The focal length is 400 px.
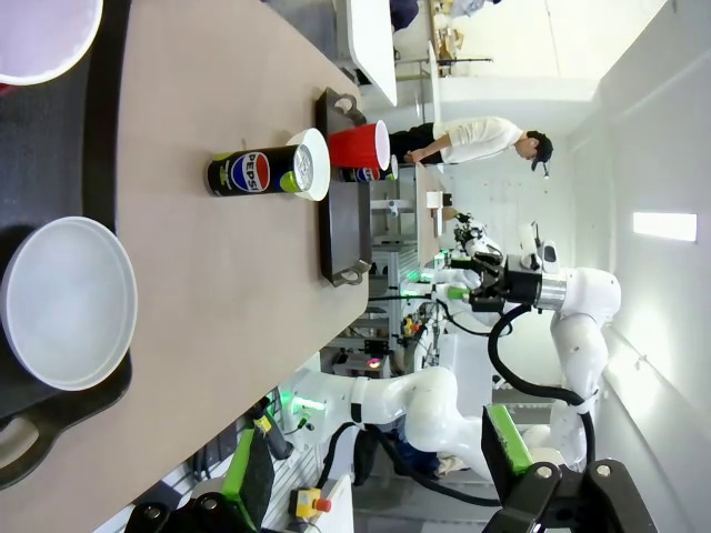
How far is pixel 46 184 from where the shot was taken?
0.230 m

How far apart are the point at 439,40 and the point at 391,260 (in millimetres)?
2480

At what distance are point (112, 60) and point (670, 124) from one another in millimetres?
3563

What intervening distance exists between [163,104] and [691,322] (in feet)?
10.645

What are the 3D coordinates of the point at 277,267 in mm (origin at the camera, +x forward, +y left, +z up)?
(605, 118, 9)

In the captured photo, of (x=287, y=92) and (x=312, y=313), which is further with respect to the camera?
(x=312, y=313)

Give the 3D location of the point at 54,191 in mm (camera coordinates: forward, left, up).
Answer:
(239, 225, 61)

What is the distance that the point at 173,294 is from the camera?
38.6cm

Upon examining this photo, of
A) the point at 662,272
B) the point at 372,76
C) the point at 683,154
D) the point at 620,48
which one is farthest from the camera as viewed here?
the point at 620,48

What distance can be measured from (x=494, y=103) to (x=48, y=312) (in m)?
4.246

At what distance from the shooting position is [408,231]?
10.877ft

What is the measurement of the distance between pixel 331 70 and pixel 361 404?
2.569ft

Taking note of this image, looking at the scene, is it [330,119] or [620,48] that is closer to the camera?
[330,119]

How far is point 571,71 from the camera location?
338.1 centimetres

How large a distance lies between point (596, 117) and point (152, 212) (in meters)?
4.698

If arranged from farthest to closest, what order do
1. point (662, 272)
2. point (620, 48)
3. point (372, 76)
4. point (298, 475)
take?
point (620, 48) → point (662, 272) → point (372, 76) → point (298, 475)

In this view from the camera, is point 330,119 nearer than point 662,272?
Yes

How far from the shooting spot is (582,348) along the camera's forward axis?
0.648 metres

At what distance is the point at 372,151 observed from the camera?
722 mm

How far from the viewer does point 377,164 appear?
0.749 metres

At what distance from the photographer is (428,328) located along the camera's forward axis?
11.264 feet

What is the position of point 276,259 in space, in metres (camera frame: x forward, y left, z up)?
(0.600, 0.119, 0.020)

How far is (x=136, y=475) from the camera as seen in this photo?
315 mm
